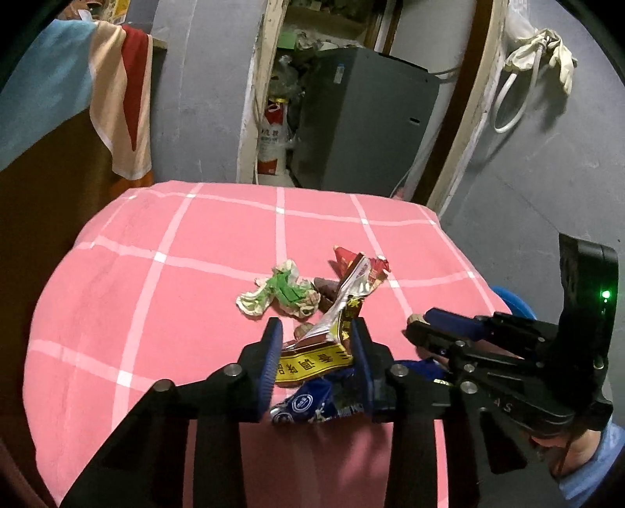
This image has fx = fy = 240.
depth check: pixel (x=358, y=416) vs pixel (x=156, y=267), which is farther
Pixel (x=156, y=267).

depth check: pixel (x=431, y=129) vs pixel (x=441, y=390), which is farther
Pixel (x=431, y=129).

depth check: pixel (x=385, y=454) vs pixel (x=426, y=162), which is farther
Pixel (x=426, y=162).

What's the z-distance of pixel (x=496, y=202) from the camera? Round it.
Approx. 67 centimeters.

